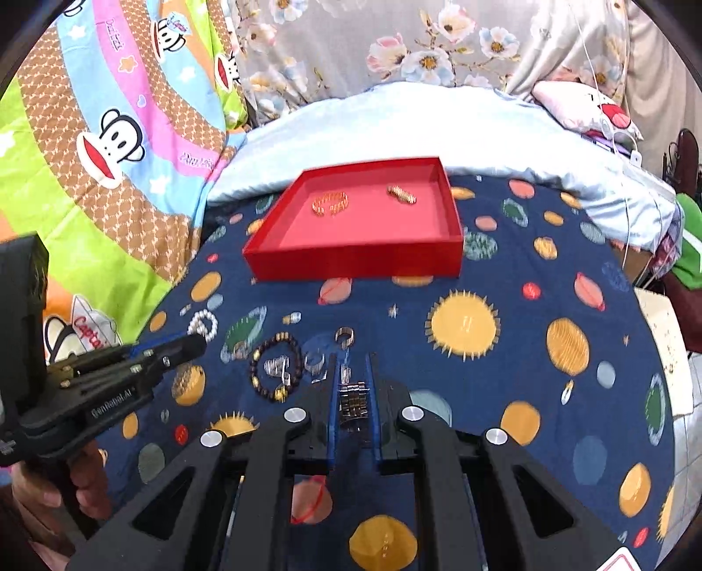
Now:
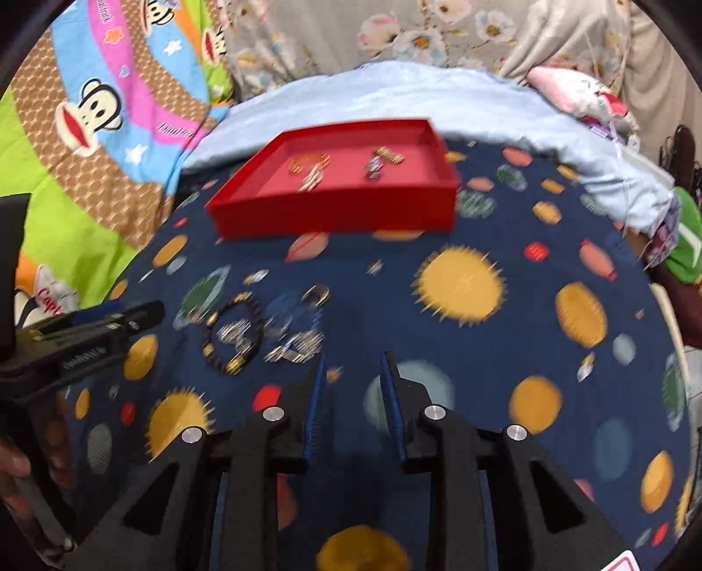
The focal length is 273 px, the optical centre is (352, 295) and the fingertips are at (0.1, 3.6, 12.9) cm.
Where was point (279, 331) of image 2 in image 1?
[315, 367]
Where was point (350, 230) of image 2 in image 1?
[370, 276]
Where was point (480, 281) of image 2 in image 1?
[480, 321]
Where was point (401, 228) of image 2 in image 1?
[414, 275]
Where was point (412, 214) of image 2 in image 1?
[424, 262]
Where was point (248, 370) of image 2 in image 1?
[291, 398]
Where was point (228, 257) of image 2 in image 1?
[264, 298]
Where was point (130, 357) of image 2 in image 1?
[180, 385]
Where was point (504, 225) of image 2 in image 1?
[505, 266]
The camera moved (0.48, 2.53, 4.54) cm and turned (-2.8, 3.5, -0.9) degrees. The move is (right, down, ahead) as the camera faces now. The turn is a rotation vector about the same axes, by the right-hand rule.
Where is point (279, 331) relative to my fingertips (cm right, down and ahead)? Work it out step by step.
Match in image 1: (315, 367)
Lens distortion: small
With the camera's turn undone = (315, 367) rotated by (2.8, -3.5, 0.9) degrees = (297, 353)
Parallax in y = 353 − 331 = 22 px
Pixels from centre = 353 − 295 = 58 px
Depth = (focal length × move down − pixels from centre × move ahead) ÷ parallax = (273 × 2.53 − 58 × 4.54) ÷ 22 = (690.69 − 263.32) ÷ 22 = 427.37 ÷ 22 = 19.4 cm
Right of the camera ≈ -5.4 cm
Down from the camera ≈ 2.6 cm
From the fingertips = (right, down, depth) − fingertips = (-5.4, 2.6, 19.4) − (0.1, 3.6, 12.9) = (-5.5, -1.0, 6.5) cm
Is that point where the fingertips would close? no
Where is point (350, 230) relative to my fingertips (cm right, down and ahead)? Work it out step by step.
Match in image 1: (370, 276)
Lens distortion: small
With the camera's turn undone = (370, 276) rotated by (2.8, -3.5, 0.9) degrees = (354, 263)
Parallax in y = 263 − 230 = 33 px
Pixels from centre = 263 − 295 = -32 px
Depth = (focal length × move down − pixels from centre × move ahead) ÷ parallax = (273 × 2.53 − (-32) × 4.54) ÷ 33 = (690.69 − (-145.28)) ÷ 33 = 835.97 ÷ 33 = 25.3 cm
Right of the camera ≈ -0.2 cm
Down from the camera ≈ -6.2 cm
From the fingertips = (right, down, depth) − fingertips = (-0.2, -6.2, 25.3) − (0.1, 3.6, 12.9) = (-0.3, -9.8, 12.4) cm
Is that point where the fingertips would close? no
